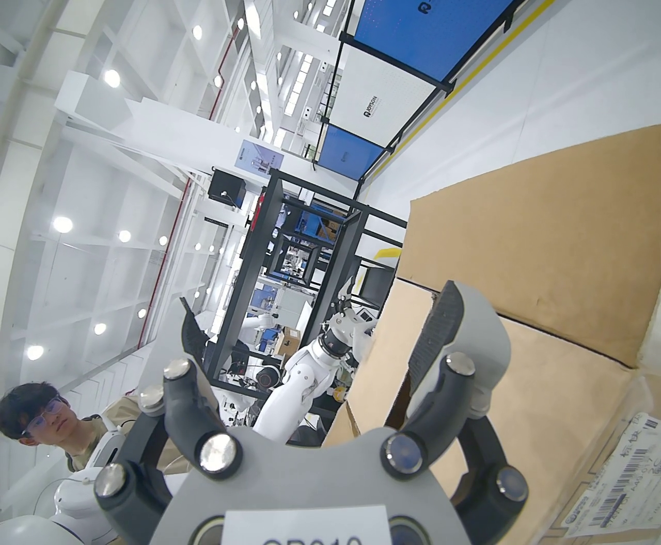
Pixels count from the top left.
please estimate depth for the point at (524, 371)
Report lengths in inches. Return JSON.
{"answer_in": 5.7}
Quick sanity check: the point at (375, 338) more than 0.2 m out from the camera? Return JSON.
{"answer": true}
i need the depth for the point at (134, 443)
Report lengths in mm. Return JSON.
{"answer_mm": 67}
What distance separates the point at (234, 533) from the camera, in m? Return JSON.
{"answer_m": 0.045}
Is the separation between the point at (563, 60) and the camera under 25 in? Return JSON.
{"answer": false}
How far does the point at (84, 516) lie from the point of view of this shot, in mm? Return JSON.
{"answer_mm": 380}
